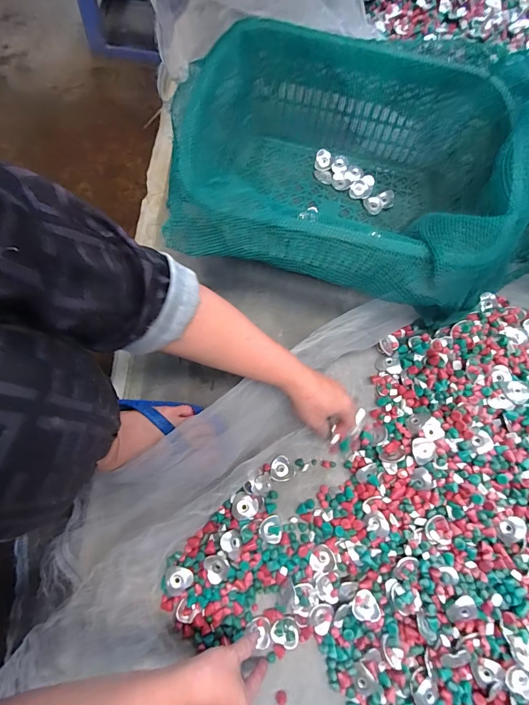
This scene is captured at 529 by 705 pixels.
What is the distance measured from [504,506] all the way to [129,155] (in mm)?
994

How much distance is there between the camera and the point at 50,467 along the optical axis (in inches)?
7.38

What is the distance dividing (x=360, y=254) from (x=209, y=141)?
295 millimetres

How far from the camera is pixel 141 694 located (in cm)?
32.3

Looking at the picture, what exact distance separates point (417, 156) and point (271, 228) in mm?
403

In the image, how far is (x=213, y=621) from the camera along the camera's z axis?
46.8 centimetres

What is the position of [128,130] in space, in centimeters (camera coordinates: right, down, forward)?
(-32.4, -52.5, 86.7)

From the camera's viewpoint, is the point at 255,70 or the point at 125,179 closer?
the point at 255,70

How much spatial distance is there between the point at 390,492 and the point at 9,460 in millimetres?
475

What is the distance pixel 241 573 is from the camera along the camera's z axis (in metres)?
0.477

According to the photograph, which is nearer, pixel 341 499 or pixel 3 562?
pixel 341 499

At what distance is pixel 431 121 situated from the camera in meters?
0.624

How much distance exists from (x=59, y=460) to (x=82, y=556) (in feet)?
1.256

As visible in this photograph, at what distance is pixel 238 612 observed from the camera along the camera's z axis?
0.471 metres

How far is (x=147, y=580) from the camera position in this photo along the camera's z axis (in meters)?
0.468

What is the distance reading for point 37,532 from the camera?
1.968 feet

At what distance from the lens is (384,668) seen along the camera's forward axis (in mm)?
457

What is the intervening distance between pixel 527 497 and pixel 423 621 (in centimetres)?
21.5

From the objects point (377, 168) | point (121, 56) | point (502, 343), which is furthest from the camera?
point (121, 56)

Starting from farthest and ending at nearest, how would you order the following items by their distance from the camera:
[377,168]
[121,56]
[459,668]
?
1. [121,56]
2. [377,168]
3. [459,668]

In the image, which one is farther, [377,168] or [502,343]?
[377,168]

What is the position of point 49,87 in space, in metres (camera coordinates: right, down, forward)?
(-0.543, -0.665, 0.920)

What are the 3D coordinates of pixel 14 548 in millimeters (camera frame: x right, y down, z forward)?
(-417, 329, 588)
